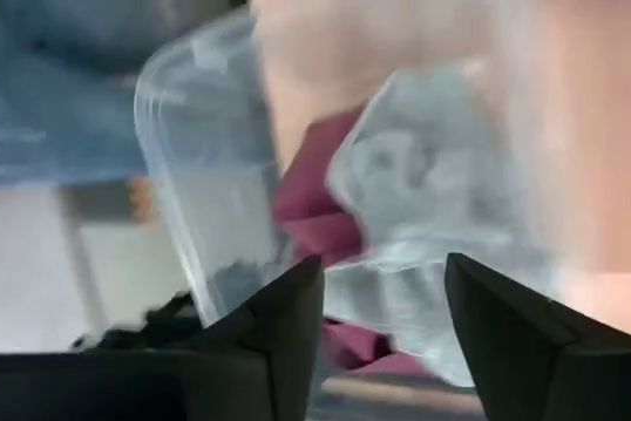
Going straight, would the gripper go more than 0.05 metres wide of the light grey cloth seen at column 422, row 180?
No
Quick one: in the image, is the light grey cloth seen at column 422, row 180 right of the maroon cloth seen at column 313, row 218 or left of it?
right
